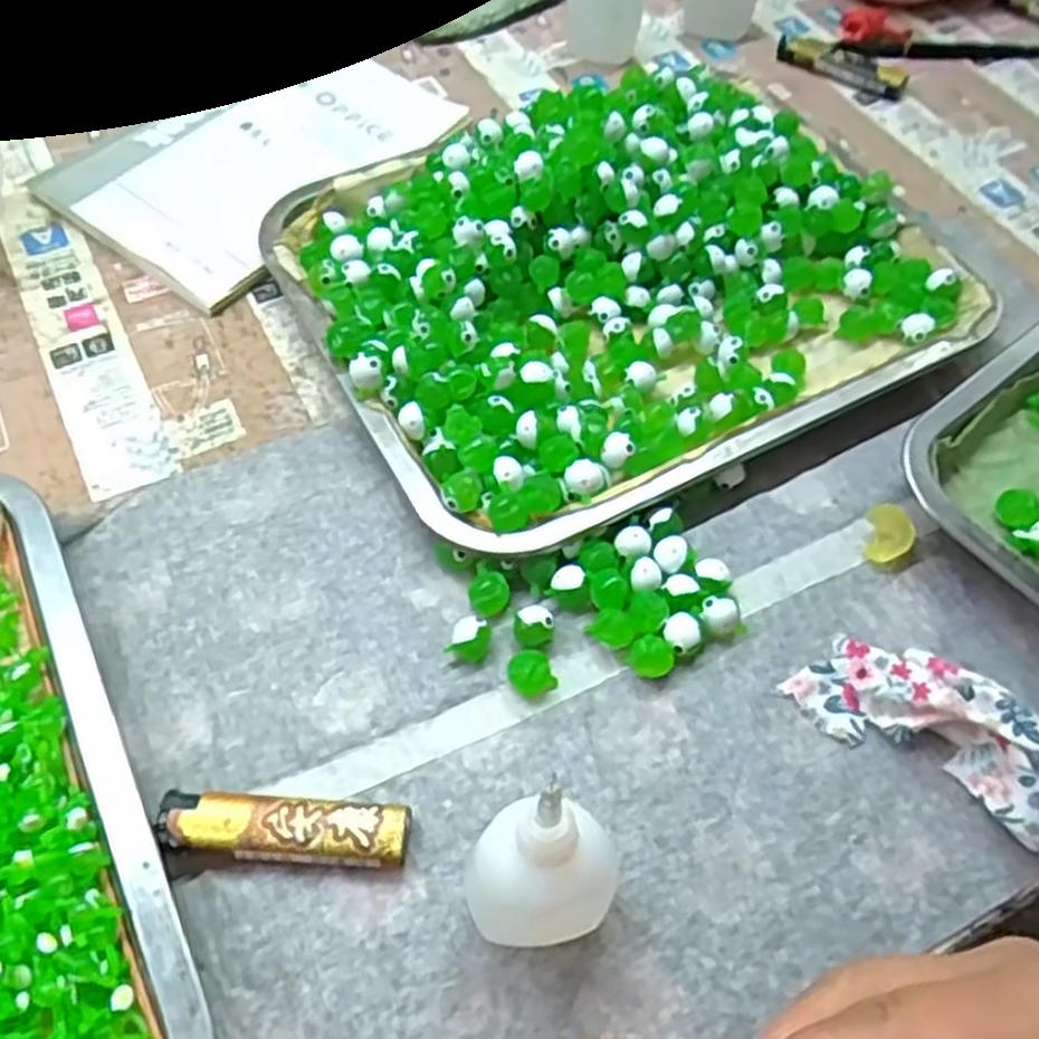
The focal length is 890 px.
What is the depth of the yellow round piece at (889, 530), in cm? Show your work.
Edges: (886, 502), (886, 565)
Real size ≈ 2.5 cm
Apparent size = 565 - 502 = 63 px
Depth = focal length × real size / apparent size = 890 × 2.5 / 63 = 35.3 cm
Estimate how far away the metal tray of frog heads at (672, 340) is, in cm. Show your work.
Edges: (360, 421), (885, 175)
Real size ≈ 27.4 cm
Apparent size = √((885 - 360)² + (421 - 175)²) = 580 px
Depth = focal length × real size / apparent size = 890 × 27.4 / 580 = 42.0 cm
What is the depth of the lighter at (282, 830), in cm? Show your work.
Edges: (156, 821), (409, 836)
Real size ≈ 8.3 cm
Apparent size = √((409 - 156)² + (836 - 821)²) = 253 px
Depth = focal length × real size / apparent size = 890 × 8.3 / 253 = 29.2 cm
